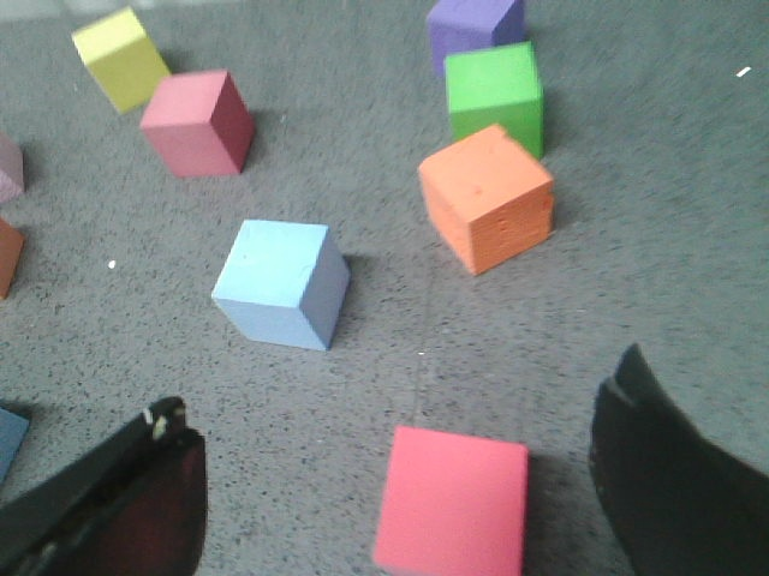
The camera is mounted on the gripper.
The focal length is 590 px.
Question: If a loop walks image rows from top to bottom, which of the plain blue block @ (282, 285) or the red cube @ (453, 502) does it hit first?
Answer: The plain blue block.

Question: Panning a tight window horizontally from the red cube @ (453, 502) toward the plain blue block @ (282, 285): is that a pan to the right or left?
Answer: Left.

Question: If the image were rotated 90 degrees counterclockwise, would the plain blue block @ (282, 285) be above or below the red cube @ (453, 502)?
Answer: Below.

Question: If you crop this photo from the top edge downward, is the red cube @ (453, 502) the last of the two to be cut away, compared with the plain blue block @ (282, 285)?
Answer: Yes.

